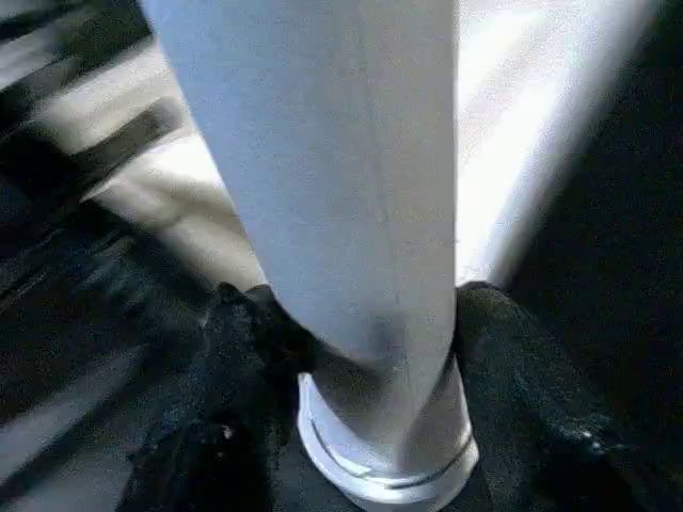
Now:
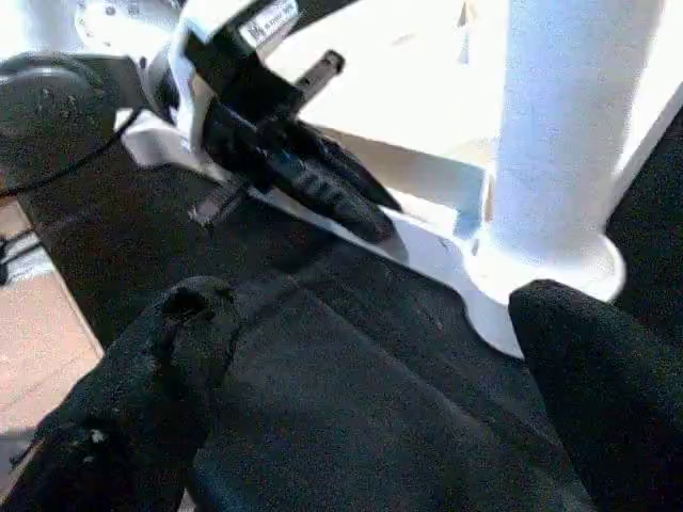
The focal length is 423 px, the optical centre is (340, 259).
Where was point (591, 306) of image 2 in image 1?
on the gripper
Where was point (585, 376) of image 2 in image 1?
on the gripper
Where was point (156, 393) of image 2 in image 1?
on the gripper
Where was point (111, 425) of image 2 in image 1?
on the gripper
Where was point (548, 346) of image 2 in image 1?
on the gripper
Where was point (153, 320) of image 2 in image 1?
on the gripper
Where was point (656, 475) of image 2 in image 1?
on the gripper
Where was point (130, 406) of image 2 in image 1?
on the gripper
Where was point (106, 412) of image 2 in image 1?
on the gripper
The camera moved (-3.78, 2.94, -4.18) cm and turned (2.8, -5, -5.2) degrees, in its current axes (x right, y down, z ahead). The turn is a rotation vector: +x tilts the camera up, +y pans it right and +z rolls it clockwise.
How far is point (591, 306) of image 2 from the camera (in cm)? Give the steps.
Same point in image 1: it moves with the camera, so can't triangulate
Estimated depth ≈ 7.5 cm
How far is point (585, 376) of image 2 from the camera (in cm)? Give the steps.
Same point in image 1: it moves with the camera, so can't triangulate
Estimated depth ≈ 7.1 cm
